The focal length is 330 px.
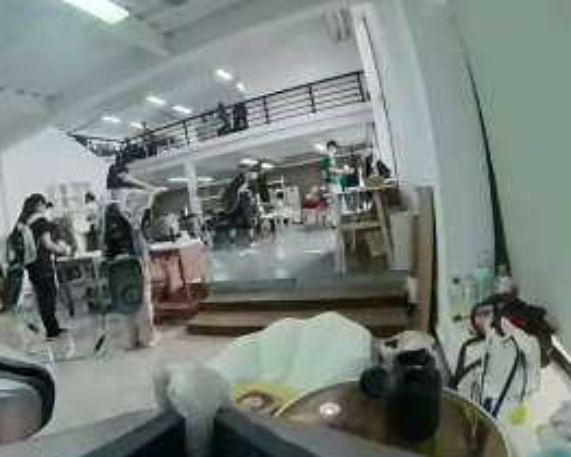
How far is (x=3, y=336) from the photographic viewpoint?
2729mm

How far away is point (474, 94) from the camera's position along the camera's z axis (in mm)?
1516

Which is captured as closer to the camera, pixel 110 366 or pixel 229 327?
pixel 110 366

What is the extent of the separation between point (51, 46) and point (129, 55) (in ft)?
2.798

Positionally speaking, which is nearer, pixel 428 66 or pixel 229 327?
pixel 428 66

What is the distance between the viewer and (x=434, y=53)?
154.2cm

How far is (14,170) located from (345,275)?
5082 millimetres

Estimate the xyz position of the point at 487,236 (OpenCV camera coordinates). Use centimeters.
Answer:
(98.6, 2.6, 157.2)

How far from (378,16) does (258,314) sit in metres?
2.687

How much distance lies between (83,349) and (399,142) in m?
3.531

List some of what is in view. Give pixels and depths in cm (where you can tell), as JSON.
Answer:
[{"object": "small white crumpled tea bag", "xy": [199, 388]}, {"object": "teapot", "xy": [410, 392], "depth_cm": 70.0}]

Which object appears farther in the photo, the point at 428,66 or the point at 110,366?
the point at 110,366

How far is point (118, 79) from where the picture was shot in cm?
317.9

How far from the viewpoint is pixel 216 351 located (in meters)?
2.355

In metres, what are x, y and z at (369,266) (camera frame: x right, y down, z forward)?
(0.836, 0.369, 3.323)

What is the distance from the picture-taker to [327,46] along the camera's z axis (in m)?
6.479

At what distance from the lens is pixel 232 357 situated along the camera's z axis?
63.04 inches

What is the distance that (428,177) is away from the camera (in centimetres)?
194.1
